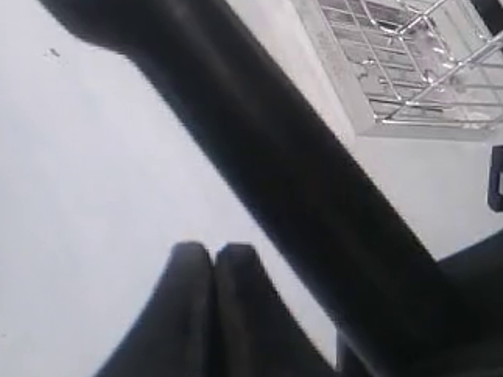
three-part fingertip move to the knife handle at pixel 237,130 (cm): right 0.3, up 3.0 and back 0.4
